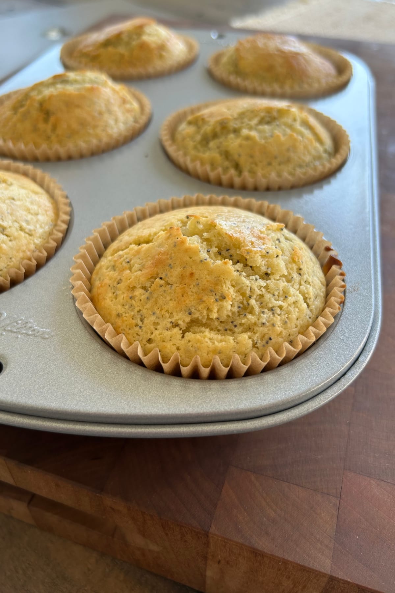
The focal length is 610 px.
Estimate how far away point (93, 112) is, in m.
0.223
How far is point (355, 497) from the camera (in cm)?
14.7
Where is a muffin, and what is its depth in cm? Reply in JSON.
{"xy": [206, 288], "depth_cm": 15.3}
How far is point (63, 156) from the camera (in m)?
0.214
